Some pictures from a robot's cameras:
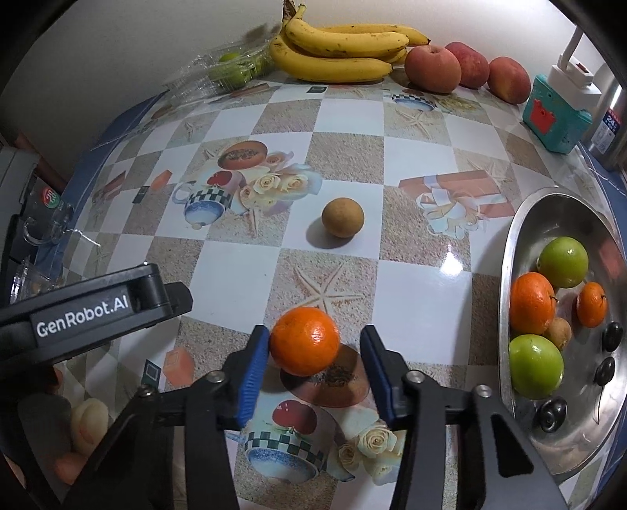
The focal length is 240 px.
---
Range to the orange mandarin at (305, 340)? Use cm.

The distance between the camera and the orange mandarin at (305, 340) comes out to 11.1 cm.

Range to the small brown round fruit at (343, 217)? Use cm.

The distance between the lens and the small brown round fruit at (343, 217) is 14.3 cm.

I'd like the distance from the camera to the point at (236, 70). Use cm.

From the lens, the point at (236, 70) is about 24.3 cm away.

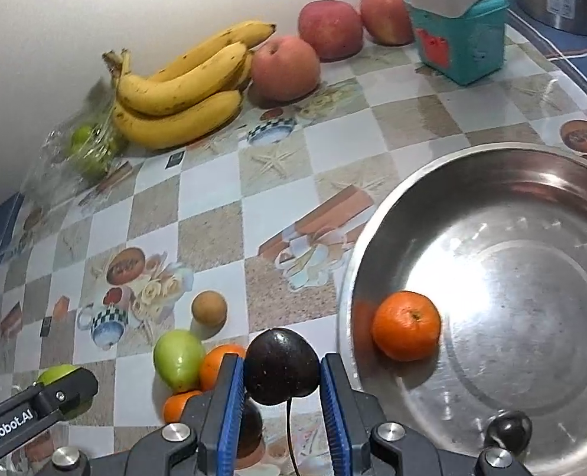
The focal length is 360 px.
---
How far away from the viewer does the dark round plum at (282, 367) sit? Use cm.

The camera is separated from the dark round plum at (282, 367) by 11.5 cm.

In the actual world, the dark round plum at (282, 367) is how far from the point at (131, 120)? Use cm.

In the real scene, the dark round plum at (282, 367) and the point at (131, 120) are separated by 38.8 cm, point to point.

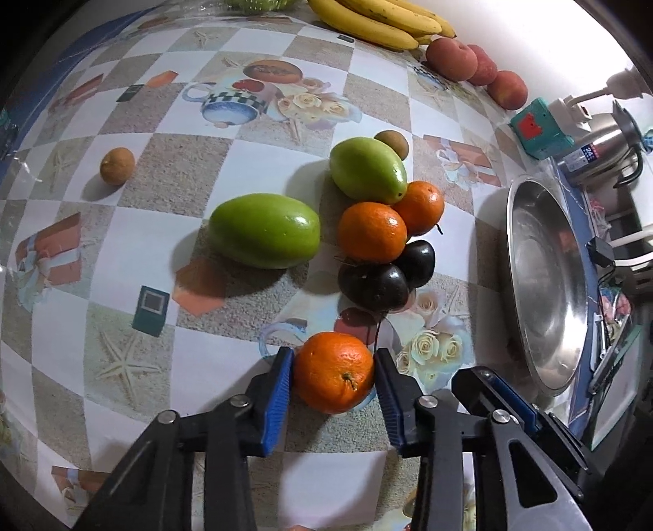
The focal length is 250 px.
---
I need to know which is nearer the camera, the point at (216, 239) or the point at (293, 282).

The nearer to the camera, of the point at (216, 239) and the point at (293, 282), is the point at (216, 239).

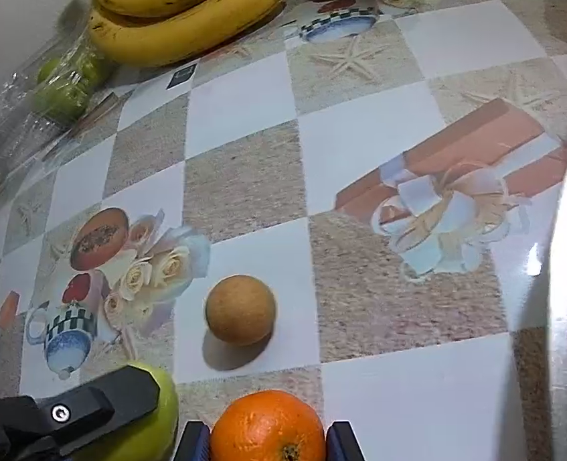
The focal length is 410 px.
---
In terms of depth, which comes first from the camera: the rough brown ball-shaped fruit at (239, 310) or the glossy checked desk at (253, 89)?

In this photo, of the rough brown ball-shaped fruit at (239, 310) and the glossy checked desk at (253, 89), the one closer to the camera is the rough brown ball-shaped fruit.

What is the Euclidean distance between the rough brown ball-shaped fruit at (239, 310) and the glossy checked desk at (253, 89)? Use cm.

Measured in 3D, the distance from the rough brown ball-shaped fruit at (239, 310) to the glossy checked desk at (253, 89) is 14.5 cm.

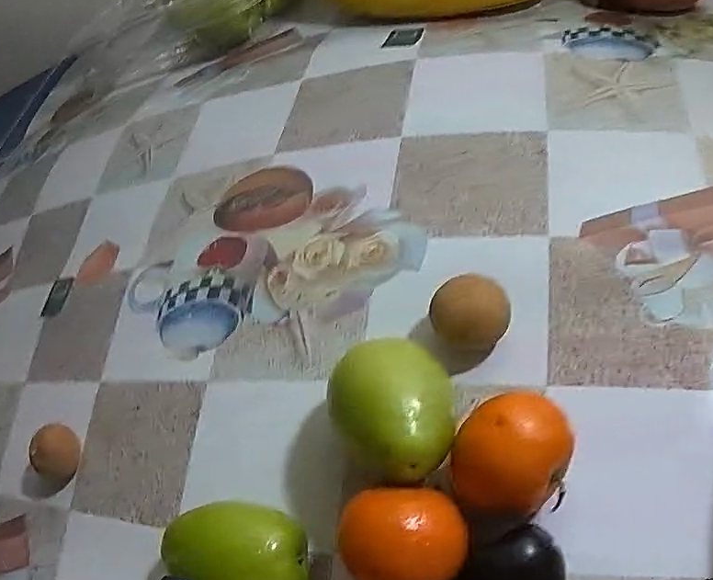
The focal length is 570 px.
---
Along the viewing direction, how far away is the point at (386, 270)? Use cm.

The distance between the lens and the point at (386, 270) is 22.4 cm.

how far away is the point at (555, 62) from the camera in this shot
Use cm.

The scene depth at the point at (555, 62) is 26.5 cm.

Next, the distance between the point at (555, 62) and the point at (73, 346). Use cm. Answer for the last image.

The real-world distance between the point at (555, 62) and the point at (73, 346) is approximately 28.6 cm.

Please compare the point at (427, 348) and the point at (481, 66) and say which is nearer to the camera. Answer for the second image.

The nearer to the camera, of the point at (427, 348) and the point at (481, 66), is the point at (427, 348).

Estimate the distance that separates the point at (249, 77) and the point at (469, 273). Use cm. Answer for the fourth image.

Between the point at (249, 77) and the point at (469, 273), the distance is 17.4 cm.

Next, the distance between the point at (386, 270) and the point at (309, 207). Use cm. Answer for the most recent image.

The vector from the point at (386, 270) to the point at (309, 207) has a length of 5.8 cm.

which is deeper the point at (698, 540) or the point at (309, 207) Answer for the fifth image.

Of the point at (698, 540) and the point at (309, 207), the one sitting further away is the point at (309, 207).

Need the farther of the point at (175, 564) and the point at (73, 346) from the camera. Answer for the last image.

Measured from the camera, the farther of the point at (175, 564) and the point at (73, 346) is the point at (73, 346).

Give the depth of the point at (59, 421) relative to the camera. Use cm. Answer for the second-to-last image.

The point at (59, 421) lies at roughly 9.2 cm from the camera.

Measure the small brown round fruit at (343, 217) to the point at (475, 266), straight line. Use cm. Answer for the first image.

Going straight from the small brown round fruit at (343, 217) to the point at (475, 266) covers 9.9 cm.

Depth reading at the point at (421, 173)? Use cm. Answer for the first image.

The range from the camera to the point at (421, 173) is 17.0 cm.

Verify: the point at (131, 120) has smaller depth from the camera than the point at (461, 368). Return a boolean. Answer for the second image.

false

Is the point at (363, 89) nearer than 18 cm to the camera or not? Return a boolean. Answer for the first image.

false

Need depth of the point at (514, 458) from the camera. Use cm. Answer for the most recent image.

The scene depth at the point at (514, 458) is 13.8 cm.

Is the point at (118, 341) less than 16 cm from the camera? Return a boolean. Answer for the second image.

false

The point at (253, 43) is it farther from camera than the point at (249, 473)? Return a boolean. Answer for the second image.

true

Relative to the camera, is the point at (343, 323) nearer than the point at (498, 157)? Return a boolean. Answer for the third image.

true

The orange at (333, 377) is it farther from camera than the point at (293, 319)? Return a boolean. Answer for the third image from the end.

false

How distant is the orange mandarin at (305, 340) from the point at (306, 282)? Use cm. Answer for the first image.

The Euclidean distance from the point at (306, 282) to the orange mandarin at (305, 340) measures 5.1 cm.

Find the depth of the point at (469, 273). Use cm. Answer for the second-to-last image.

The z-distance from the camera to the point at (469, 273) is 13.2 cm.

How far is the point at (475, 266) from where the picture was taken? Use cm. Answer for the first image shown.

The distance between the camera and the point at (475, 266) comes out to 13.9 cm.

